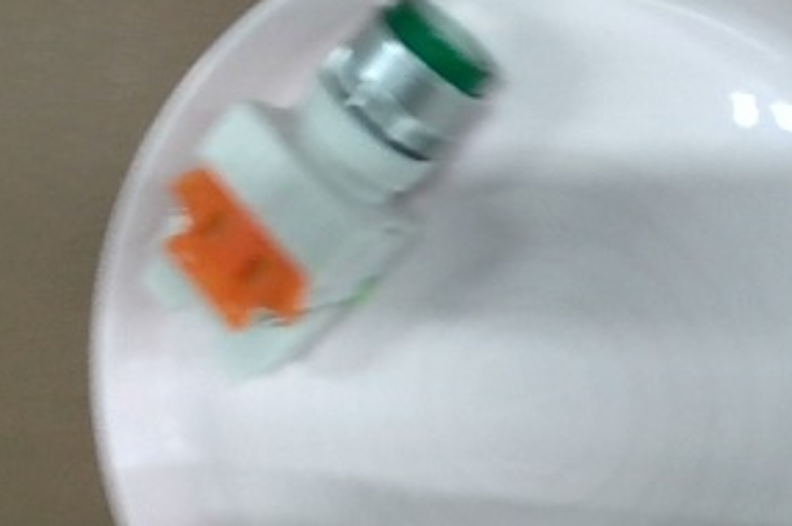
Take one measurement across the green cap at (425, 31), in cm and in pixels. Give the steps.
Real span ≈ 2.2 cm
Opposite edges: (392, 3), (486, 81)
Span in pixels = √((486 - 392)² + (81 - 3)²) = 122 px
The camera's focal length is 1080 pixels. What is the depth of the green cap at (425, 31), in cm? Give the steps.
Distance from the camera = focal length · real span / span in pixels = 1080 · 2.2 / 122 = 19.5 cm
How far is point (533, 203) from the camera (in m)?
0.210
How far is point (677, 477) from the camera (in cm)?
20.7
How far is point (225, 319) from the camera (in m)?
0.207
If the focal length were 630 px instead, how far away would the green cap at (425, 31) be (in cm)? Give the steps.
Distance from the camera = focal length · real span / span in pixels = 630 · 2.2 / 122 = 11.4 cm
